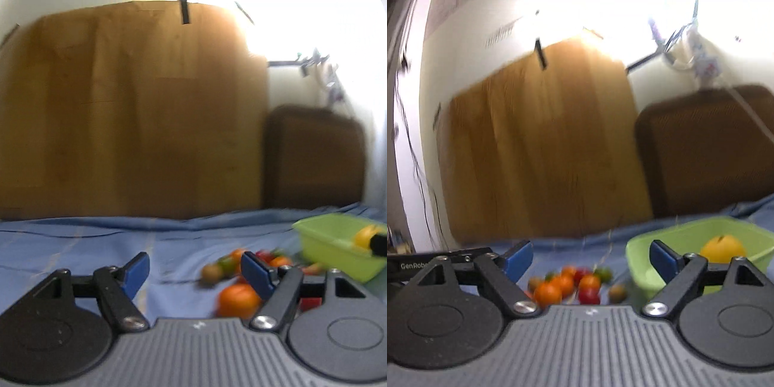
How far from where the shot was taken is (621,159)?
478 mm

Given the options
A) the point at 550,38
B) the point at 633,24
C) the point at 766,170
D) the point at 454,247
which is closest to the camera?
the point at 766,170

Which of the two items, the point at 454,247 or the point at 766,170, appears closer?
the point at 766,170

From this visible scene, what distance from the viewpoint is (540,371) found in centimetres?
3.4

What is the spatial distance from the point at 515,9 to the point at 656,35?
52.6 centimetres

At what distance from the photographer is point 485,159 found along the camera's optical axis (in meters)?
0.610

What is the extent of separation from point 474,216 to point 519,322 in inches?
27.18

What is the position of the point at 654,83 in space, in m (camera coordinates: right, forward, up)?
(0.167, 0.436, 0.251)

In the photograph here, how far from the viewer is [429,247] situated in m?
0.724

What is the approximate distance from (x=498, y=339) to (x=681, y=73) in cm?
54.0

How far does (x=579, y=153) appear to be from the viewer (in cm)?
51.0

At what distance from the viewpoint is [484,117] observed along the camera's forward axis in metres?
0.594

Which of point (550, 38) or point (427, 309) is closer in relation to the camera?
point (427, 309)

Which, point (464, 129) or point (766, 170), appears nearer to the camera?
point (766, 170)

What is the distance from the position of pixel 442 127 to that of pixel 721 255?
870 mm

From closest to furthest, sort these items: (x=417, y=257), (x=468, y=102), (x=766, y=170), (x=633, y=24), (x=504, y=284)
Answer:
(x=504, y=284) < (x=417, y=257) < (x=766, y=170) < (x=633, y=24) < (x=468, y=102)

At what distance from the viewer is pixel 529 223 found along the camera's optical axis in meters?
0.590

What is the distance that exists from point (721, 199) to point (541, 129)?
46.0 cm

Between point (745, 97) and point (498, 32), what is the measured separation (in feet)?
2.500

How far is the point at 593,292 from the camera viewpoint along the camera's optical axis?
0.782 feet

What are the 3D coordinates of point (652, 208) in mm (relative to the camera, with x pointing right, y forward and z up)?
(160, 472, -33)

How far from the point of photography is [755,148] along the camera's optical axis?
0.363 metres

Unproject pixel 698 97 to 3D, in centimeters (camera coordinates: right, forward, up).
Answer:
(24.8, 38.6, 20.6)
